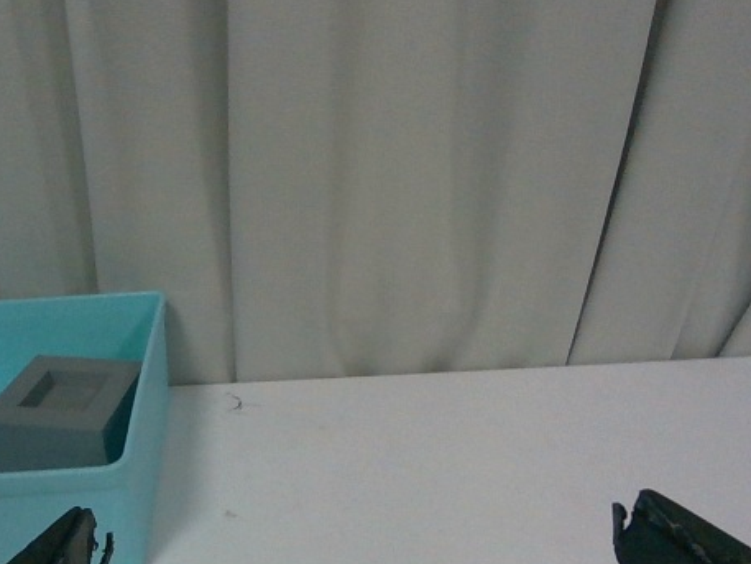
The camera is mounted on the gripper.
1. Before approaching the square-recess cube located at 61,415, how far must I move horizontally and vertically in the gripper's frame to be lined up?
15.6 cm to the left / 17.9 cm down
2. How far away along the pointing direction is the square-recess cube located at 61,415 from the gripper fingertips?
28.8 cm
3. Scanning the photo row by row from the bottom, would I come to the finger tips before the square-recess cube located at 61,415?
yes
